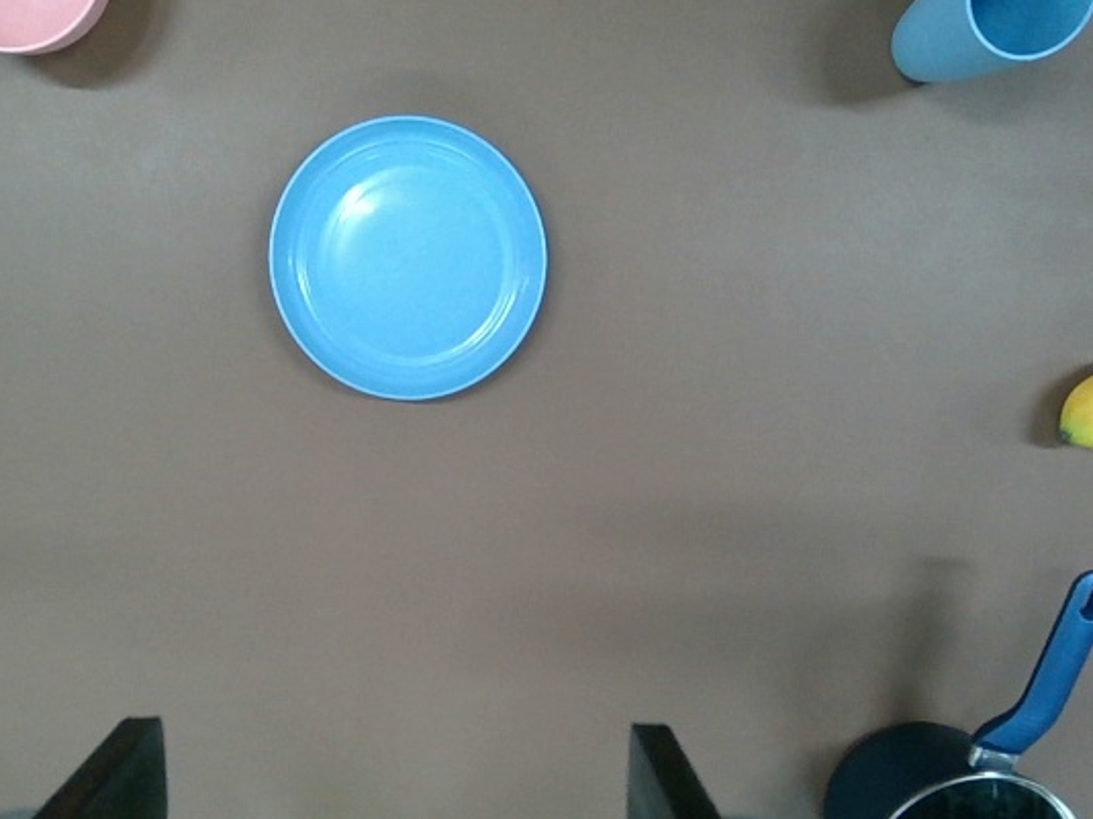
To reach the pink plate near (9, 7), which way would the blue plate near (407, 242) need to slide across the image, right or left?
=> Left.
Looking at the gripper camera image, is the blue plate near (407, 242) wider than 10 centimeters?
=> Yes.
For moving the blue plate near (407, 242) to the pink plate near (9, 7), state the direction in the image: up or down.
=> Up.
